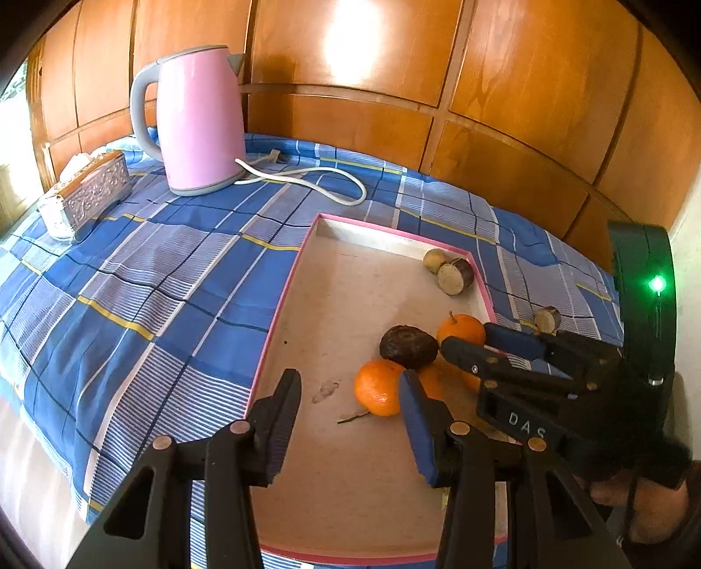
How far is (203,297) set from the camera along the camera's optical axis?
0.730 feet

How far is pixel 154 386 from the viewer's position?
0.521 feet

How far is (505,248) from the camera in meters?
0.37

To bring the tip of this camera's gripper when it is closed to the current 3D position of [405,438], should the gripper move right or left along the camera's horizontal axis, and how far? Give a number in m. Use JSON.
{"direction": "right", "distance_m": 0.040}

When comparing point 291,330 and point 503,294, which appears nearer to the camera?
point 291,330

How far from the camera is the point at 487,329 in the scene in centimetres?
18.7

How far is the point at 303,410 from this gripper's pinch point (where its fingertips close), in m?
0.06

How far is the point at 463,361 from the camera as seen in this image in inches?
6.09

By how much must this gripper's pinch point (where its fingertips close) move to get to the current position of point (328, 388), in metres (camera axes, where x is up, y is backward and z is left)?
(-0.024, -0.053, 0.013)

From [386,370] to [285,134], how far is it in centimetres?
49.5

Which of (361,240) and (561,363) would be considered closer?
(561,363)

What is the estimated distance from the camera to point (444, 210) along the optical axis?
1.297 feet

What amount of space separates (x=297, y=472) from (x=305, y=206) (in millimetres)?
317

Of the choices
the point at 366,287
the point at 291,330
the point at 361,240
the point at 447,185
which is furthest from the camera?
the point at 447,185

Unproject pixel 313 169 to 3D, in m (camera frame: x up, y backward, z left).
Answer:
(0.239, -0.431, 0.062)

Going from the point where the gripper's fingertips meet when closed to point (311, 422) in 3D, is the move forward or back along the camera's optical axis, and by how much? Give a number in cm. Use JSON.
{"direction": "forward", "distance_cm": 3.4}

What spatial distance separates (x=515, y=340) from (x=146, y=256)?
1.224 ft

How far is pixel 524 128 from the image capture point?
0.34 m

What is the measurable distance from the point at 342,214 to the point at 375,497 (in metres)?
0.32

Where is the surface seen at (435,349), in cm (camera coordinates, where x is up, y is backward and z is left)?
(-3.4, -19.5, -6.7)

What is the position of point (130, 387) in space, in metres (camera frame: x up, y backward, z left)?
(-0.063, -0.148, 0.165)

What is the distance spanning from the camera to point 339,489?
137 mm

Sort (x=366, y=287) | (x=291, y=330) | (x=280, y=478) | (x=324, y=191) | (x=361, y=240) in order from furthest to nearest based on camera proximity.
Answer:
(x=324, y=191) > (x=361, y=240) > (x=366, y=287) > (x=291, y=330) > (x=280, y=478)

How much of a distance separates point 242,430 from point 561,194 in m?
0.65

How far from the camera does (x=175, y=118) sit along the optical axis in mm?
250

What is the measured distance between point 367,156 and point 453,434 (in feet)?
1.63

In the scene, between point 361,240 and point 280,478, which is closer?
point 280,478
